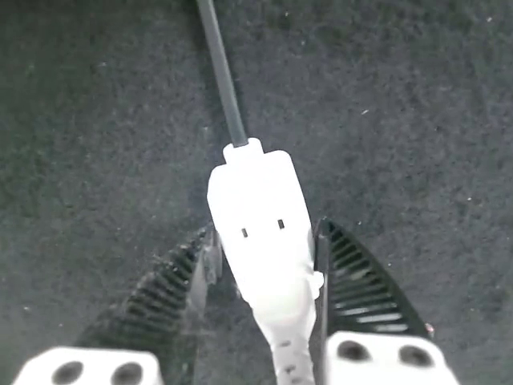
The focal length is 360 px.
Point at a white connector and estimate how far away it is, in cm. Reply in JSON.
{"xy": [260, 216], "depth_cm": 11.5}
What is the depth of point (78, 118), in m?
0.12
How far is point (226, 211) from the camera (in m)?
0.12
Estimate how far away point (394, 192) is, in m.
0.13
